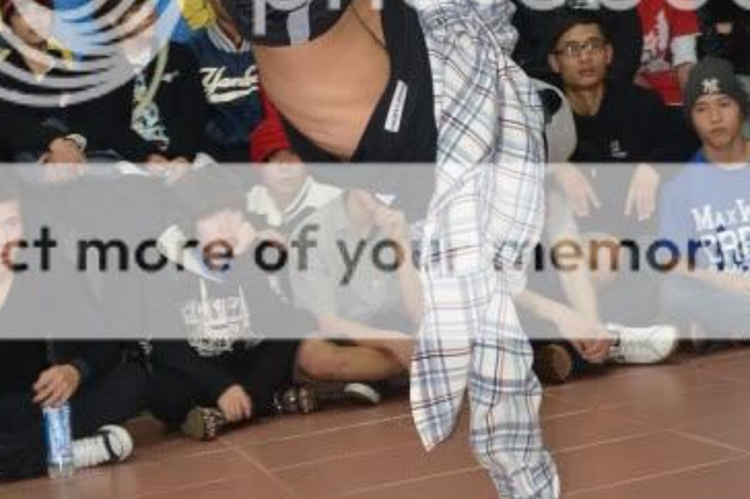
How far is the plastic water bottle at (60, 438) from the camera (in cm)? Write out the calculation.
Opposite edges: (55, 406), (62, 475)
Actual size ≈ 20.1 cm
Size in pixels = √((62 − 55)² + (475 − 406)²) = 69 px
Focal length ≈ 1600 px
Depth = focal length × actual size / size in pixels = 1600 × 20.1 / 69 = 466.1 cm
